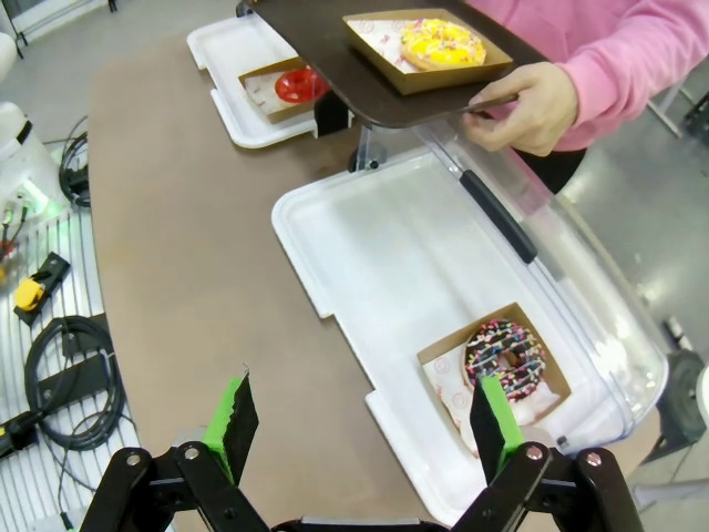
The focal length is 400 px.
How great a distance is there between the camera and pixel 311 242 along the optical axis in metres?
0.505

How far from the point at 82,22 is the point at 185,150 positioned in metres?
3.745

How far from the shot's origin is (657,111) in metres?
2.240

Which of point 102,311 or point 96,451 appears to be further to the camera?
point 102,311

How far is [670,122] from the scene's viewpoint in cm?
221.4

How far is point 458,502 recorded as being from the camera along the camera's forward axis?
367 millimetres

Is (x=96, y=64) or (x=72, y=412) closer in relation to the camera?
(x=72, y=412)

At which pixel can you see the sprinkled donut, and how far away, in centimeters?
[504, 357], 41.0 centimeters

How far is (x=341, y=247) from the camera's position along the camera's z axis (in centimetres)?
50.5

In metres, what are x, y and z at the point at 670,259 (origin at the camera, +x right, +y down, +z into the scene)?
(1.686, -0.078, 1.674)

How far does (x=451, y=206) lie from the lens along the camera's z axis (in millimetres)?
547

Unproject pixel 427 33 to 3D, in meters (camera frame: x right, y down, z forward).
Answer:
(0.073, -0.243, 0.351)

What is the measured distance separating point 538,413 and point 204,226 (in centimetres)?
48.3

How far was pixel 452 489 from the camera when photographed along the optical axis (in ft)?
1.225

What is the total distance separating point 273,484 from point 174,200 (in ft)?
1.347

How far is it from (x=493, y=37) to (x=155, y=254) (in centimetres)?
51.8

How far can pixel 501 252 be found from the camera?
1.691ft

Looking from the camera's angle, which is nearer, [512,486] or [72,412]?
[512,486]
